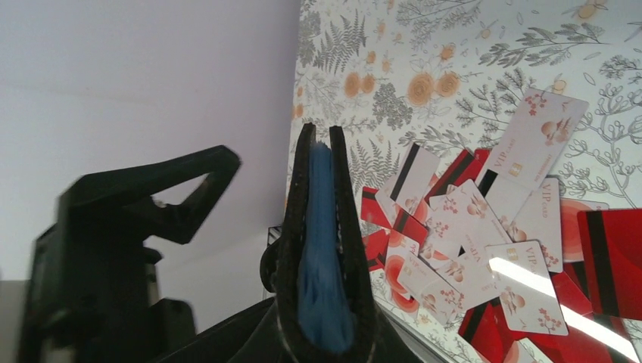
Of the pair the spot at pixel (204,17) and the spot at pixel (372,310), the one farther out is the spot at pixel (204,17).
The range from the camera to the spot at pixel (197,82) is 64.4 centimetres.
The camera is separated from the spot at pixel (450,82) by 38.3 centimetres.
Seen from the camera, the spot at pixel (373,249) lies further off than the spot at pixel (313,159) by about 41.7 centimetres.
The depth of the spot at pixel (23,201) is 54.3 centimetres.
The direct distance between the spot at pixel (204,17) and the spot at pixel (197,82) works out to 12.1 centimetres.
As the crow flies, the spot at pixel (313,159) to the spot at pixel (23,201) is 68.0 centimetres.
